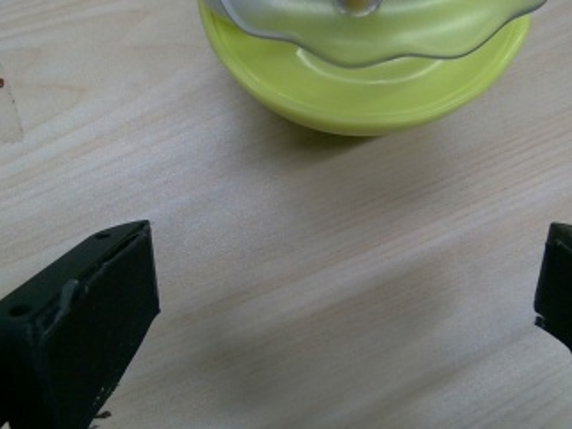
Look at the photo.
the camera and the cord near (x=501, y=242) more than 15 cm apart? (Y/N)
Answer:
Can't see any cord
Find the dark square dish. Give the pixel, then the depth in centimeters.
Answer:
No dark square dish visible
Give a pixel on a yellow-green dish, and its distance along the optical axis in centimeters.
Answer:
(x=367, y=81), 9.2 cm
